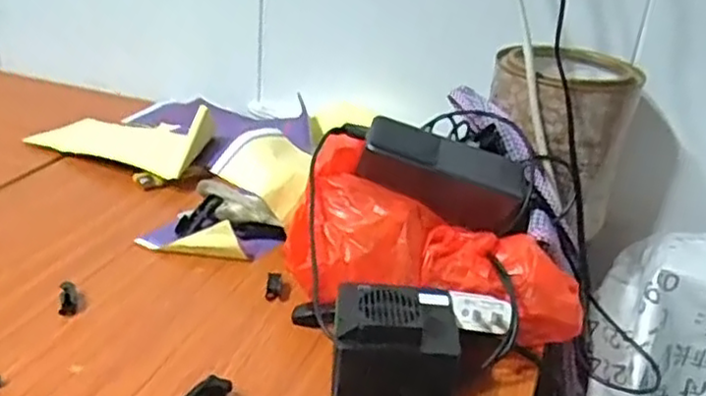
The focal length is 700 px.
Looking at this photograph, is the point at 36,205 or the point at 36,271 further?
the point at 36,205

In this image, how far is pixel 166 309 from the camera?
51.8cm

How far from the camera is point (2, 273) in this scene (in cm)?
53.9

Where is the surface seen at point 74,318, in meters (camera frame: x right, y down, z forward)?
(-0.198, 0.086, 0.492)

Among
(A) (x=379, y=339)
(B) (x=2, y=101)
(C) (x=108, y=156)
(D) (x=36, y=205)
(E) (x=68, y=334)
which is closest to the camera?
(A) (x=379, y=339)

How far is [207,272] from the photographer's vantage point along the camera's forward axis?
1.828 ft

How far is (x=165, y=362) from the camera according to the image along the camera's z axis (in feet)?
1.514

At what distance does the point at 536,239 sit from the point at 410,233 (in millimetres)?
97

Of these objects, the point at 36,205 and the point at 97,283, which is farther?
the point at 36,205

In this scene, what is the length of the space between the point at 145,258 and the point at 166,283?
0.124 feet

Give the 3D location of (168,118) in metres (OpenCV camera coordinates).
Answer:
(-0.213, -0.092, 0.801)

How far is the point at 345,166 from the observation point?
56.7cm

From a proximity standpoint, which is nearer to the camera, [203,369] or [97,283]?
[203,369]

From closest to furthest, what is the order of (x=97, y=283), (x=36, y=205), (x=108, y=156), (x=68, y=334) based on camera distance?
(x=68, y=334), (x=97, y=283), (x=36, y=205), (x=108, y=156)

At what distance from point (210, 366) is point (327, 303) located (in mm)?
93

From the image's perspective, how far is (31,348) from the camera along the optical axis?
458 millimetres

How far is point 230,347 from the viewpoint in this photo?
0.472 m

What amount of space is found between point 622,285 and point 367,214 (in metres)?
0.315

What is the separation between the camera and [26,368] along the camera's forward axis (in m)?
0.438

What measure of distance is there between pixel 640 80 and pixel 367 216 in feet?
1.013

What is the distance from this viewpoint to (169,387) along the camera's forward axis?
0.433 meters

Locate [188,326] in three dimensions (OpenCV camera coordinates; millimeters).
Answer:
(-118, 92, 498)

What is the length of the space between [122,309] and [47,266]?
8.4 centimetres
